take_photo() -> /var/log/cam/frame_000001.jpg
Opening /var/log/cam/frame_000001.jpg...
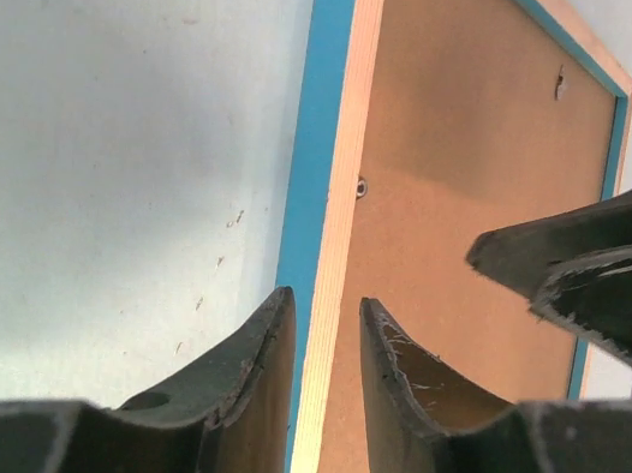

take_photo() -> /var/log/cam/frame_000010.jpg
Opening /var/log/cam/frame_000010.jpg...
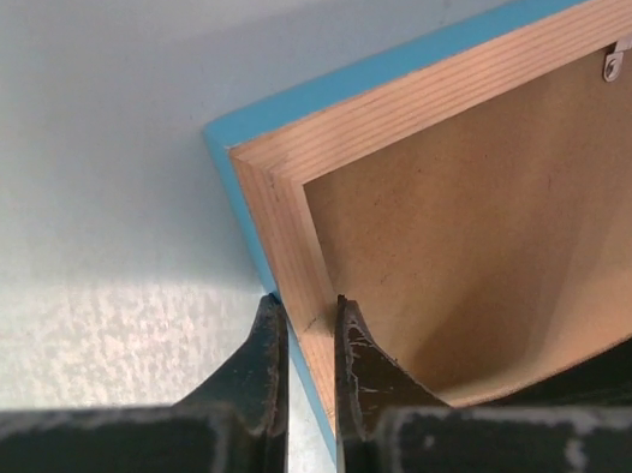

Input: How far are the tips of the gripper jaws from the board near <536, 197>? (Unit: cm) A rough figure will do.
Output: 9 centimeters in a straight line.
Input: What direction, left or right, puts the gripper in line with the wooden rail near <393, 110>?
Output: For the wooden rail near <393, 110>, it's right.
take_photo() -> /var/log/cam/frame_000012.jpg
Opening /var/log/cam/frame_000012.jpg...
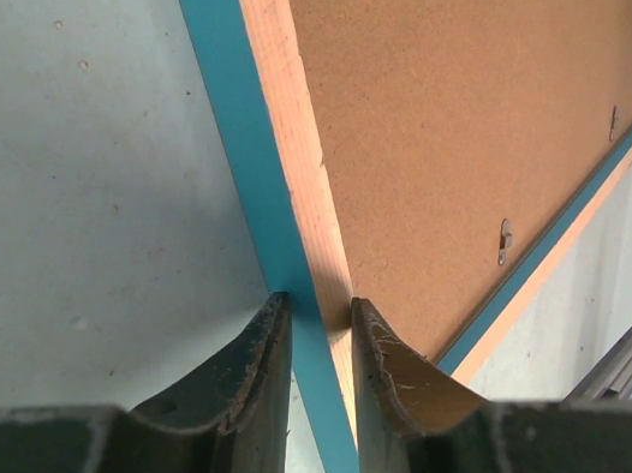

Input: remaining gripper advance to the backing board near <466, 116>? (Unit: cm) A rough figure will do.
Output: 10 centimeters forward.
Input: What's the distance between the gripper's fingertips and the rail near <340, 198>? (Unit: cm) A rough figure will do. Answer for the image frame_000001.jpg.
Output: I'd put it at 5 centimeters.
